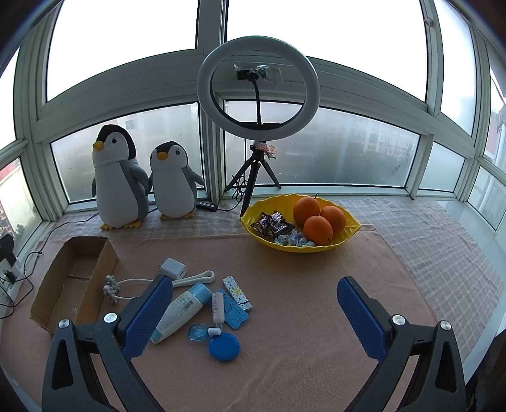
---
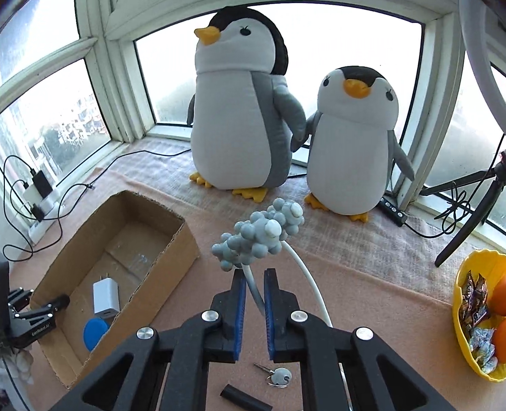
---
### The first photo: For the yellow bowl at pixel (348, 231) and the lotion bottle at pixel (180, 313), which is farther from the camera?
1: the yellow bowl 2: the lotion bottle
1

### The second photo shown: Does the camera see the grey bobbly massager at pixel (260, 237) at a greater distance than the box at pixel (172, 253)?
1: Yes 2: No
2

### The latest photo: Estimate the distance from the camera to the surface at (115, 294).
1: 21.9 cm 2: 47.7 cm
1

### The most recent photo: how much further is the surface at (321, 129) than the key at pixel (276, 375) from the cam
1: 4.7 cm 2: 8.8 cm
2

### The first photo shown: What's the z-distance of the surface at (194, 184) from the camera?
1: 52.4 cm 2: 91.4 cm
1

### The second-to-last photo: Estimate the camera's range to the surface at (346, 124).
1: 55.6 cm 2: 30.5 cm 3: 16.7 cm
1

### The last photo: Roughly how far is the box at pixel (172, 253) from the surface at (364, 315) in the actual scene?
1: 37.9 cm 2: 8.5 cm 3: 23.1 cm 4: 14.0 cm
3

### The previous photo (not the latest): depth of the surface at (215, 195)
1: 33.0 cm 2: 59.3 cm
2

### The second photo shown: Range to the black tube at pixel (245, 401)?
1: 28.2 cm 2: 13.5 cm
2

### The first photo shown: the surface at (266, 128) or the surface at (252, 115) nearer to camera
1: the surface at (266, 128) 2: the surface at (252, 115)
1

